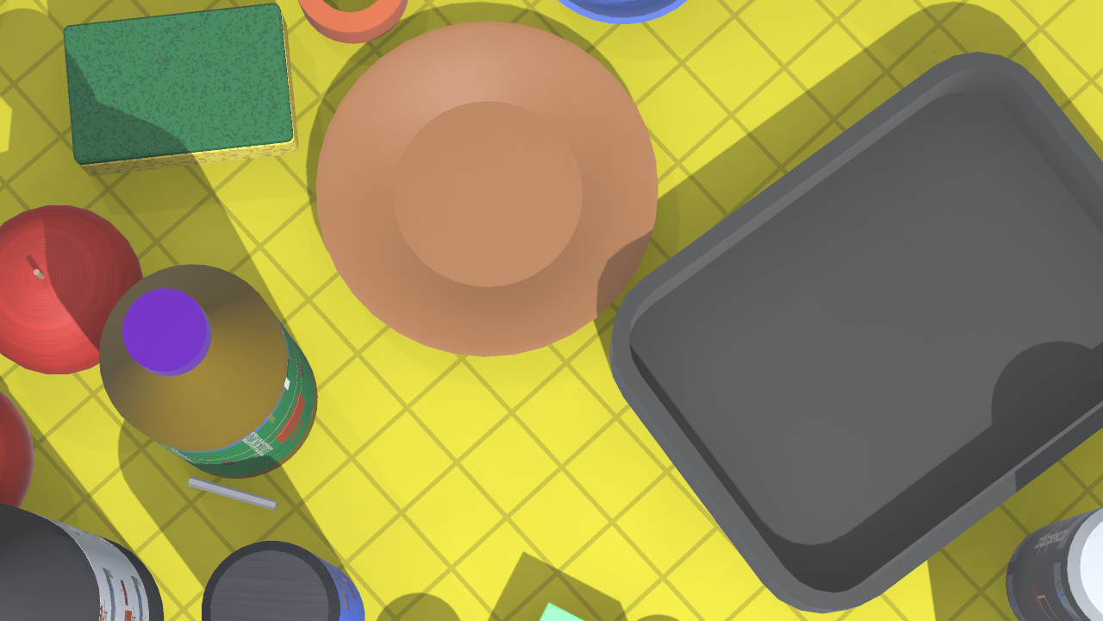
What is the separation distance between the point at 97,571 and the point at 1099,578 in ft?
1.245

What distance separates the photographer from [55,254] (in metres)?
1.003

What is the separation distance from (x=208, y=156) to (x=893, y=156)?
0.998ft

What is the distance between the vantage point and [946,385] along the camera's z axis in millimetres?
1058

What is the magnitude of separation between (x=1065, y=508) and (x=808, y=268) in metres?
0.154

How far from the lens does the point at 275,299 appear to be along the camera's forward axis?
42.00 inches

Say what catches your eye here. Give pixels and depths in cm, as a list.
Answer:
- sponge (180,90): 105.1 cm
- plate (487,189): 107.1 cm

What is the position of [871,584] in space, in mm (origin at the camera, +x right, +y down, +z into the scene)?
(134, 114, 1003)

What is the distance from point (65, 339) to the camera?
1.006 metres

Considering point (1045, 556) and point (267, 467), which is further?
point (267, 467)

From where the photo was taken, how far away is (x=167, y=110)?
3.443 ft

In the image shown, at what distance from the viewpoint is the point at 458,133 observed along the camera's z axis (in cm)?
107.5

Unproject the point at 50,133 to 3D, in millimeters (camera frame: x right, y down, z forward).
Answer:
(-225, -79, 1079)

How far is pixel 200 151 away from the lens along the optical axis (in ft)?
3.447

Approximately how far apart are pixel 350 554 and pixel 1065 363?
325mm

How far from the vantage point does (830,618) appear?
1045 mm
